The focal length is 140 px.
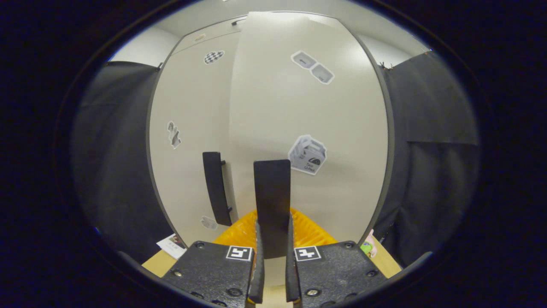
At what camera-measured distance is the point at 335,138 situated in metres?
0.188

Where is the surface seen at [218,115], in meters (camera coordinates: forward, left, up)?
(0.208, 0.094, 0.080)

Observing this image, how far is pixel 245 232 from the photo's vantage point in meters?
0.098

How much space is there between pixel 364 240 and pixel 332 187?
22.4 centimetres

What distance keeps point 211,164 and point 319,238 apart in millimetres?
177

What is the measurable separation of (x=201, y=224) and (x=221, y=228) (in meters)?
0.057

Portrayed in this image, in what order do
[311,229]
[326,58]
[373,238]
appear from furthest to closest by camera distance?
1. [373,238]
2. [326,58]
3. [311,229]

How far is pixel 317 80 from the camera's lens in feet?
0.560

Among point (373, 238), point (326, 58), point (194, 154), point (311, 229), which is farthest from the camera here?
point (373, 238)

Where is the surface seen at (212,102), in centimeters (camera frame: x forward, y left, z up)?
(20.6, 10.9, 11.0)

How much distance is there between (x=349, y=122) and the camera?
7.19 inches

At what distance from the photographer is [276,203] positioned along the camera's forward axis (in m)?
0.127

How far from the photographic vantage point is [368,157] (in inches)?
7.51

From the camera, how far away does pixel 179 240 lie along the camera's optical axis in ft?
0.926

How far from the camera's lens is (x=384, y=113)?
0.566ft

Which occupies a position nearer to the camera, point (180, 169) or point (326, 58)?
point (326, 58)

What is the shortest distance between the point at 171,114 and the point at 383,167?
0.432 meters

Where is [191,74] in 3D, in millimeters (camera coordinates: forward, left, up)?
(201, 178, 202)

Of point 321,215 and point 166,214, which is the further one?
point 166,214

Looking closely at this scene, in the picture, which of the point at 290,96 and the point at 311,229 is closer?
the point at 311,229

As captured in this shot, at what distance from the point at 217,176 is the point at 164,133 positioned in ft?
0.592

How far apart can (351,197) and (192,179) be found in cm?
29.5

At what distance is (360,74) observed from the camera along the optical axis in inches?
6.45
